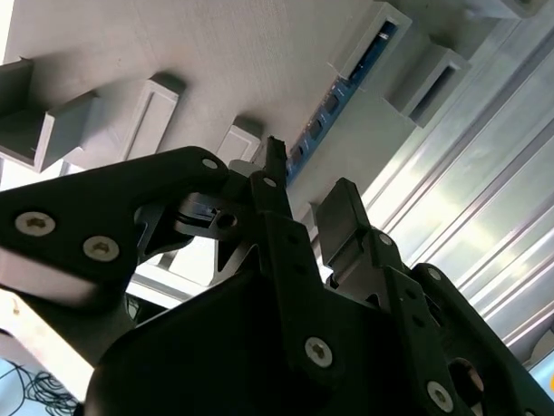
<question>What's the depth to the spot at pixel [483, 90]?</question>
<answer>19.3 centimeters</answer>
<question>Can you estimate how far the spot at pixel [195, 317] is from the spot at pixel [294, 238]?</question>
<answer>3.4 centimeters</answer>
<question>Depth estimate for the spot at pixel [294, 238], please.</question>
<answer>9.3 centimeters</answer>
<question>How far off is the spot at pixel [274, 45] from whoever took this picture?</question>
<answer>17.7 centimeters</answer>
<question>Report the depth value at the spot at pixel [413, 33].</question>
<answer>17.3 centimeters</answer>
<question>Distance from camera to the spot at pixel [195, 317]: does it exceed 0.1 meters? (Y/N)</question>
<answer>N</answer>
